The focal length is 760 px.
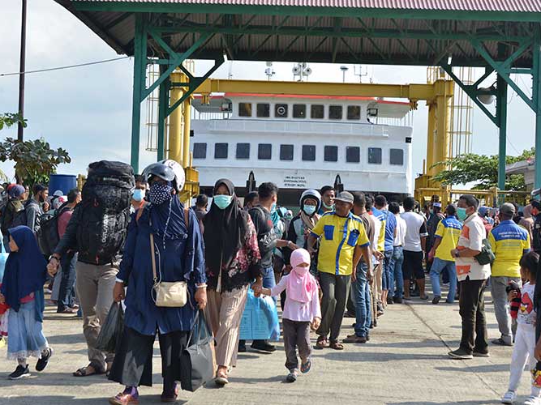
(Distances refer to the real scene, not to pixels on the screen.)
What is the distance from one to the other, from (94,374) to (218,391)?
48.1 inches

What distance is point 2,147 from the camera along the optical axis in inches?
673

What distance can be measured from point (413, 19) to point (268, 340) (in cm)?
1084

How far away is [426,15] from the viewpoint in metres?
16.8

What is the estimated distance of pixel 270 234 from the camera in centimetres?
777

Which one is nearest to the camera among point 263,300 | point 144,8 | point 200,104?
point 263,300

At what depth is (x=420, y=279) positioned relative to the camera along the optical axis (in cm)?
1409

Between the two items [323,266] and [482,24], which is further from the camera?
[482,24]

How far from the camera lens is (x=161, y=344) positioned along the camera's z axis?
5848 millimetres

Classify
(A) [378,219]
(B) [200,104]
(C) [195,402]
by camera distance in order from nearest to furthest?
(C) [195,402]
(A) [378,219]
(B) [200,104]

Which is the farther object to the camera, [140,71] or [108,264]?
[140,71]

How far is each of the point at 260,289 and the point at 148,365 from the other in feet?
4.78

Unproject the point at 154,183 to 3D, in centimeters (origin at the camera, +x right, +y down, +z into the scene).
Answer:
(-92, -15, 597)

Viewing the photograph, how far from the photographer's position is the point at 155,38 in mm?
17986

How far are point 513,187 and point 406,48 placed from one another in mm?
12033

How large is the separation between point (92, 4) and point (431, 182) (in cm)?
1689

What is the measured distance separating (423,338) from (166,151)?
63.8 ft

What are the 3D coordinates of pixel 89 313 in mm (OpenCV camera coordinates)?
(-1619, 998, 6766)

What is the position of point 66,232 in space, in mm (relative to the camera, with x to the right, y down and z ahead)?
(-1828, 272, 6763)

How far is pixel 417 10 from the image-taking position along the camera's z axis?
54.8ft

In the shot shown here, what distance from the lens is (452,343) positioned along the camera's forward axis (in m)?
9.41

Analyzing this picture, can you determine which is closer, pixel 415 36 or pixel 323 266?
pixel 323 266

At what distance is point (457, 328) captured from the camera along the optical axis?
1065 centimetres
